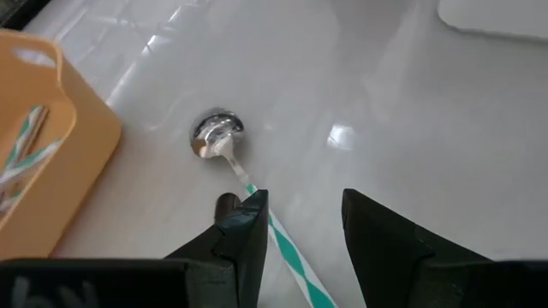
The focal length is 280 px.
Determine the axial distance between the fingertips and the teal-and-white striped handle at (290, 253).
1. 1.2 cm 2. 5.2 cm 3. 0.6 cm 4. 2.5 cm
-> 2
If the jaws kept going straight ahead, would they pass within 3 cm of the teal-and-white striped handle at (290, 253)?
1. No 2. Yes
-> 1
